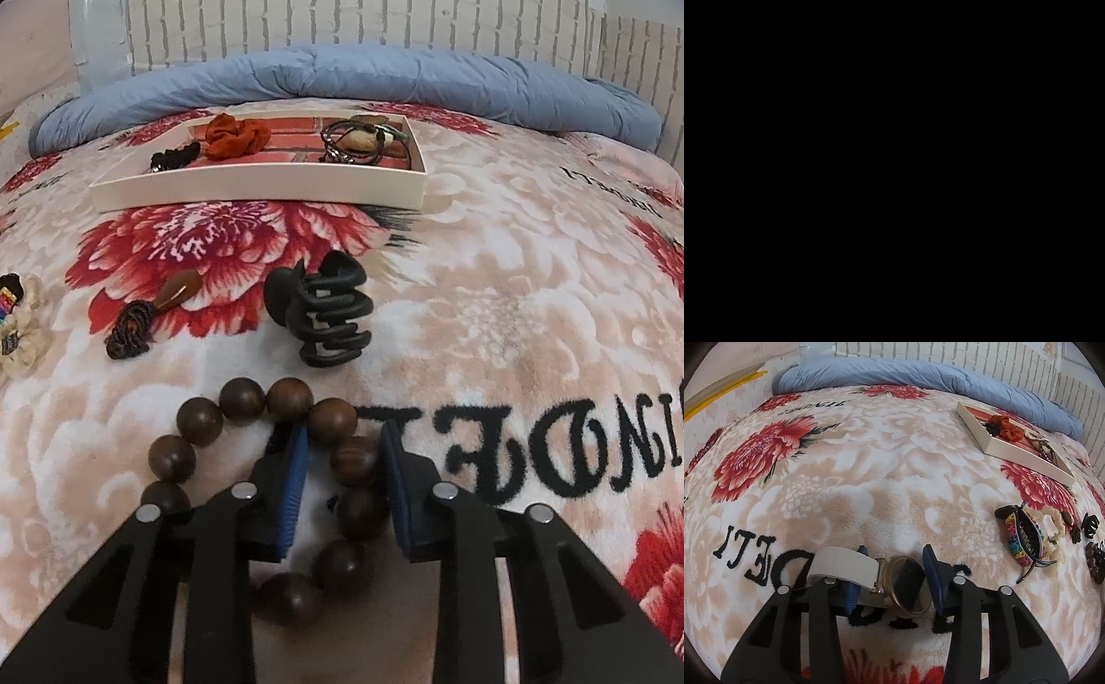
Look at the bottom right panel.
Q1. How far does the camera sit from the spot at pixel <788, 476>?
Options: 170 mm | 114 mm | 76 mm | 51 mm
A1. 170 mm

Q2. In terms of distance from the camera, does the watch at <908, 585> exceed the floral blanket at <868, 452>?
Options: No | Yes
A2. No

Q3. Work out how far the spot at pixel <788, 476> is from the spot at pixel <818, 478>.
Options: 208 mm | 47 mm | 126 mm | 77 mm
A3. 47 mm

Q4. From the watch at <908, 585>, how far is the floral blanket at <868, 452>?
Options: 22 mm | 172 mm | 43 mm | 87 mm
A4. 172 mm

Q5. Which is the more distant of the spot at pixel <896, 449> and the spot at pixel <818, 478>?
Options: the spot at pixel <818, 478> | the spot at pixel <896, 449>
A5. the spot at pixel <896, 449>

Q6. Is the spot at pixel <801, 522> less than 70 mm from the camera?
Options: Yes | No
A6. No

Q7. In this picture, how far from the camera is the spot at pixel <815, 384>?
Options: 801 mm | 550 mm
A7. 550 mm

